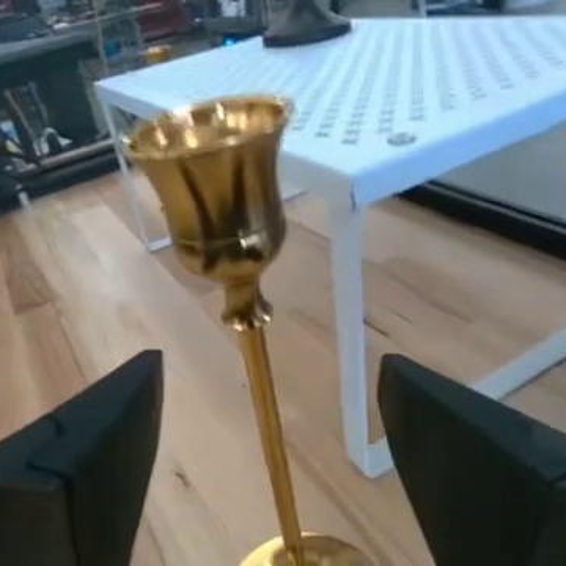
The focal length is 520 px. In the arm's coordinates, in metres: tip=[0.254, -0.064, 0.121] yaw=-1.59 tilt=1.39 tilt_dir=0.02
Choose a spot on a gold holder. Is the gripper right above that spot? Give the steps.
Gold holder: pixel (203, 150)
Where the gripper would land: (273, 374)
Error right in the picture ≈ -0.005 m
Error up in the picture ≈ 0.002 m
Picture right, in the arm's axes = (cos(yaw), sin(yaw)) = (cos(-1.59), sin(-1.59)) = (-0.019, -1.000)
Picture up, in the arm's axes = (-sin(yaw), cos(yaw)) = (1.000, -0.019)
Move = error right × picture right + error up × picture up = -0.005 × (-0.019, -1.000) + 0.002 × (1.000, -0.019) = (0.002, 0.005) m
New position = tip + move = (0.254, -0.064) + (0.002, 0.005) = (0.256, -0.059) m
Length of the move = √(0.002² + 0.005²) = 0.005 m
Lined up (within 0.02 m)? 0.005 < 0.02, so yes
